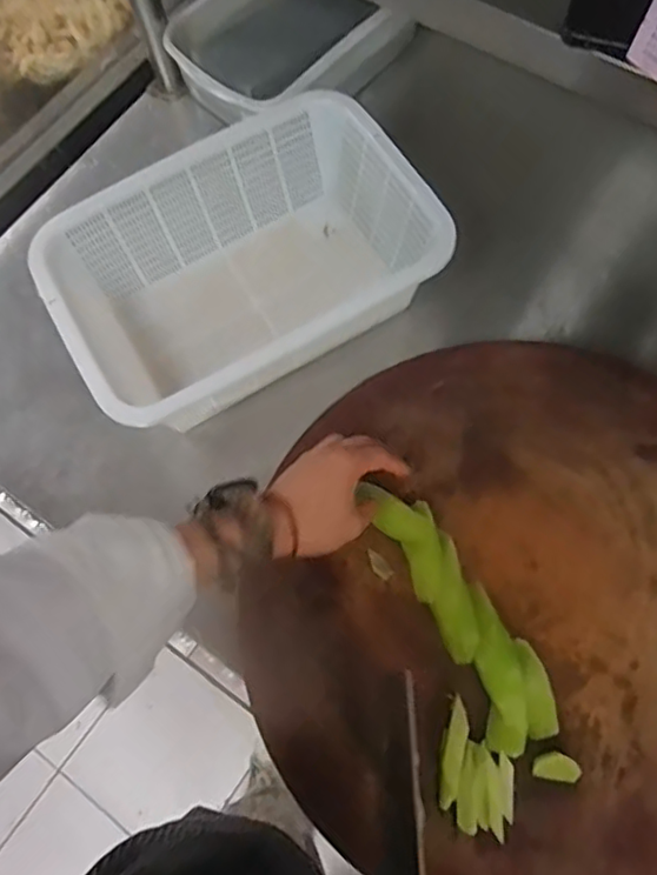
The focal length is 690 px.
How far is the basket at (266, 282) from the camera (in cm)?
74.2
